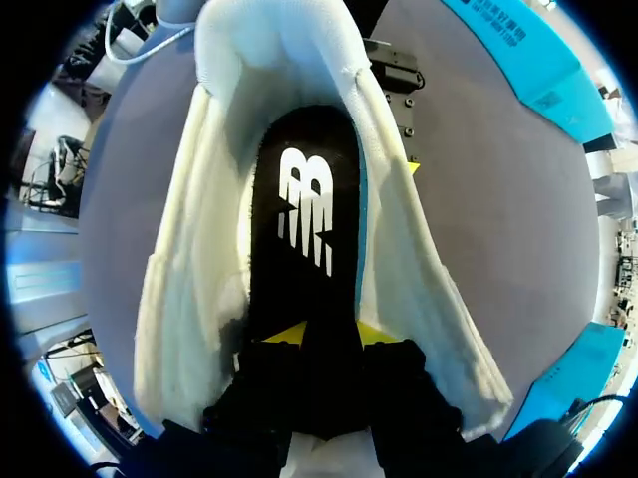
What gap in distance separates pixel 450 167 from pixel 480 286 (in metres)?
0.101

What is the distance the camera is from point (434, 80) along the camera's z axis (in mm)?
141

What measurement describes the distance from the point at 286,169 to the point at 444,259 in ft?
0.405

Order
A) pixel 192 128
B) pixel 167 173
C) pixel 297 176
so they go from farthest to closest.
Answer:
pixel 167 173
pixel 297 176
pixel 192 128

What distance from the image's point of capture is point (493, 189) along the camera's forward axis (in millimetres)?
143

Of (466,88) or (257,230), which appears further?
(466,88)

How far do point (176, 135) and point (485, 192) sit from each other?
27.9 cm

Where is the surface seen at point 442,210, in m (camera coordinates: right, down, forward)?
(0.081, -0.026, 0.140)

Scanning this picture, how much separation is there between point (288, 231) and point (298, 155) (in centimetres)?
3.8

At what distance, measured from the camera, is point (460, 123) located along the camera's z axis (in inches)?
5.58

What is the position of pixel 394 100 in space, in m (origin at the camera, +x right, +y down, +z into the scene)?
(0.034, -0.082, 0.094)

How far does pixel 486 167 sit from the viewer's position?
0.467 ft

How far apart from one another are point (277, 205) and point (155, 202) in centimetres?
13.3

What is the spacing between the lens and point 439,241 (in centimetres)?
14.0

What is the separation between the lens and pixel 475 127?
0.468 feet

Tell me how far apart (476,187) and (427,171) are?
50 millimetres

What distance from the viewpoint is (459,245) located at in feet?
0.461

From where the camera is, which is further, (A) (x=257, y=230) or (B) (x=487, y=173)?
(B) (x=487, y=173)

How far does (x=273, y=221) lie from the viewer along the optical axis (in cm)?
10.0

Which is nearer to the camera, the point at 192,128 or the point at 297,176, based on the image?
the point at 192,128

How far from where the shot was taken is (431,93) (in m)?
0.141

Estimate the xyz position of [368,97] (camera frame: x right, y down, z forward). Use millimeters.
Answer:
(10, -43, 49)

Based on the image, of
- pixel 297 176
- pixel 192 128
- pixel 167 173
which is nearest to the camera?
pixel 192 128
